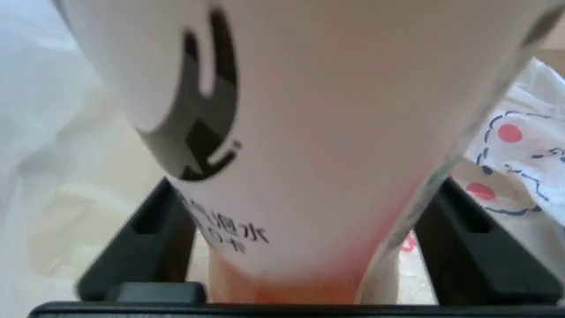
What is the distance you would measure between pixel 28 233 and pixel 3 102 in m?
0.052

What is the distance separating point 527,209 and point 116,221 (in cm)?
20.9

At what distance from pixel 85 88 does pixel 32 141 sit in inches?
1.18

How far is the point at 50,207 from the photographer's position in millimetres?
121

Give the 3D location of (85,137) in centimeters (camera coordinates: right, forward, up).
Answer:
(-9.3, 13.4, 1.0)

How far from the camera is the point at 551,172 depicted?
13.7cm

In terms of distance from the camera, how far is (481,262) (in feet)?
0.225

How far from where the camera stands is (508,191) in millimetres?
150

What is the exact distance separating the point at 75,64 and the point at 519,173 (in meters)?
0.212

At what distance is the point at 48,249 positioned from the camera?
12.0cm

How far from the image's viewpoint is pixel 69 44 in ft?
0.365

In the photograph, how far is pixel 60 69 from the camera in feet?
0.367

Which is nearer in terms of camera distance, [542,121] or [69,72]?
[69,72]

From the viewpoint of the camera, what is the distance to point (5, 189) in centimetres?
10.2

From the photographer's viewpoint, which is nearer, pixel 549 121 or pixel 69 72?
pixel 69 72

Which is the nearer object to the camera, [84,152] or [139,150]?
[84,152]

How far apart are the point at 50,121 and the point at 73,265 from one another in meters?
0.064

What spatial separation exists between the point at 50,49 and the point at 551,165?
0.222 metres

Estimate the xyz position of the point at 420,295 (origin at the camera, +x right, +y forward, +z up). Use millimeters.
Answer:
(63, 131, -63)

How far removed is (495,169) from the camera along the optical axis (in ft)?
0.510

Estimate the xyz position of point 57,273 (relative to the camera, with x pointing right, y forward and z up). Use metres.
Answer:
(-0.096, 0.121, -0.049)
